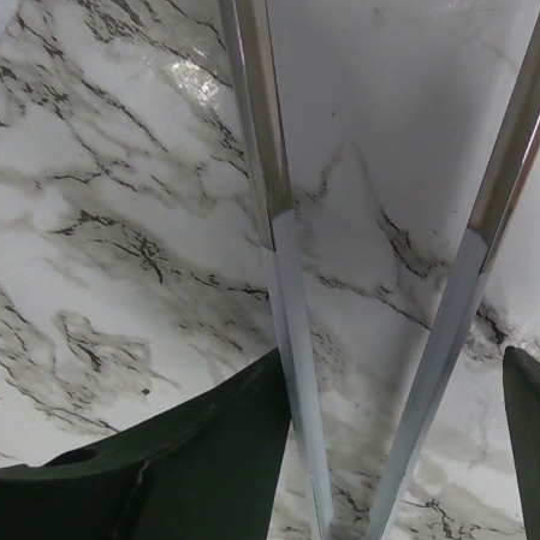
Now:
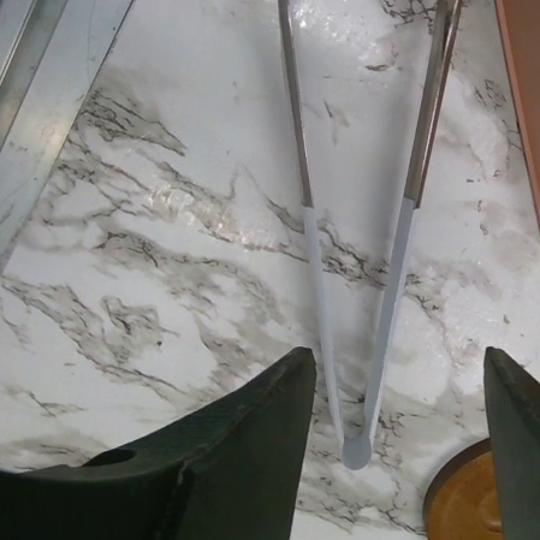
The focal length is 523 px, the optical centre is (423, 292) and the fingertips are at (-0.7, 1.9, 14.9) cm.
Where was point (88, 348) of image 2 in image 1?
[25, 379]
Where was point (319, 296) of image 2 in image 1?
[412, 370]
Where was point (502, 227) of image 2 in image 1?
out of view
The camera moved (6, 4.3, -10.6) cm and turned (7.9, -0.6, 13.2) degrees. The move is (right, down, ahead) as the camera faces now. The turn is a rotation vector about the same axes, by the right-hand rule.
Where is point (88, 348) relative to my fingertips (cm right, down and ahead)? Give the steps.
Match in image 1: (25, 379)
Lens distortion: small
With the camera's turn undone = (25, 379) rotated by (-7.9, 0.6, -13.2) degrees = (56, 547)
Disparity in y = 547 - 348 = 199 px
Pixels from centre = 547 - 292 = 255 px
Depth = (focal length * move down - pixels from centre * move ahead) / disparity = (523 * 4.3 - 255 * (-10.6)) / 199 = (2248.9 - (-2703)) / 199 = 4951.9 / 199 = 24.9 cm
Right of the camera ≈ -16.2 cm
Down from the camera ≈ 2.7 cm
Offset = (right, down, depth) - fingertips = (-16.2, 2.7, 24.9) - (-0.7, 1.9, 14.9) = (-15.5, 0.8, 10.0) cm
If I closed now, would that point be between the fingertips? no
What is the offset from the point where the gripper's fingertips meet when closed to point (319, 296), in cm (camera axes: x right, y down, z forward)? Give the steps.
Match in image 1: (412, 370)
Lens distortion: small
With the camera's turn undone = (412, 370) rotated by (-7.9, 0.6, -13.2) degrees = (444, 445)
Disparity in y = 445 - 296 = 149 px
Pixels from centre = 445 - 292 = 153 px
Depth = (focal length * move down - pixels from centre * move ahead) / disparity = (523 * 4.3 - 153 * (-10.6)) / 149 = (2248.9 - (-1621.8)) / 149 = 3870.7 / 149 = 26.0 cm
Right of the camera = (x - centre x) * depth / focal length = (319 - 423) * 26.0 / 523 = -5.2 cm
Down from the camera = (y - centre y) * depth / focal length = (296 - 292) * 26.0 / 523 = 0.2 cm
Offset = (right, down, depth) - fingertips = (-5.2, 0.2, 26.0) - (-0.7, 1.9, 14.9) = (-4.5, -1.7, 11.1) cm
If I closed now, would that point be between the fingertips? no
